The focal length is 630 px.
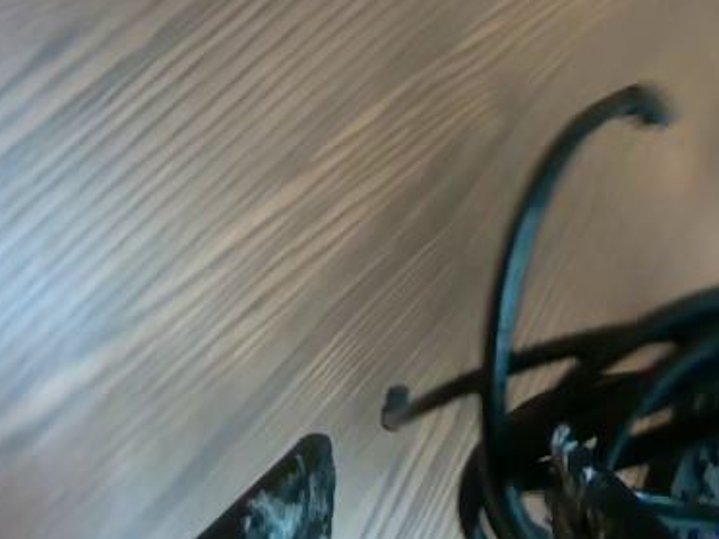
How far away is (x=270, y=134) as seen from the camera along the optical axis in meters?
0.367

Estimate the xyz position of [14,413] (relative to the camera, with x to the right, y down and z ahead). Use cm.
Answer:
(-14.2, 6.0, 28.7)

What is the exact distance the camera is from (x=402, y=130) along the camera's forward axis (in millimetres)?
416

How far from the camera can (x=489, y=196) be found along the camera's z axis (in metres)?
0.449

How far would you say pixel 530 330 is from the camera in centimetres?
44.9

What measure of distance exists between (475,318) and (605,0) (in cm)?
36.2

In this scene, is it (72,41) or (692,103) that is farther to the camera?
(692,103)

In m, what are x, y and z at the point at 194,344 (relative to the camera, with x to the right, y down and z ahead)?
(-0.080, 0.037, 0.329)

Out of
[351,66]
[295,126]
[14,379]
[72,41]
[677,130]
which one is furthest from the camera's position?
[677,130]

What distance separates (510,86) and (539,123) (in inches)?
1.54

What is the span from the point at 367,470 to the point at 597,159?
1.086 ft

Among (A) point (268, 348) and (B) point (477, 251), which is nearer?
(A) point (268, 348)

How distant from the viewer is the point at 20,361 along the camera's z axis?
0.291m

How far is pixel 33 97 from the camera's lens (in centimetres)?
30.9

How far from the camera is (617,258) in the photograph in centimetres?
51.7

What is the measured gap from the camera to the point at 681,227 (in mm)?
578

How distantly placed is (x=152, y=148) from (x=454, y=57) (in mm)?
230

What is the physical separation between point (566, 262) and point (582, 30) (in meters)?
0.225

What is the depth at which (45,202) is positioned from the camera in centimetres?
30.5

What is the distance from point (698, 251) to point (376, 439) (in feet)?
1.339

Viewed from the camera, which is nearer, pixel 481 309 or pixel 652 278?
pixel 481 309

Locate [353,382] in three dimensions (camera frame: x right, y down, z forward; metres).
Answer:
(-0.002, 0.065, 0.370)

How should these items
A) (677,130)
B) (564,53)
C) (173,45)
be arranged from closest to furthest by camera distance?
(173,45), (564,53), (677,130)
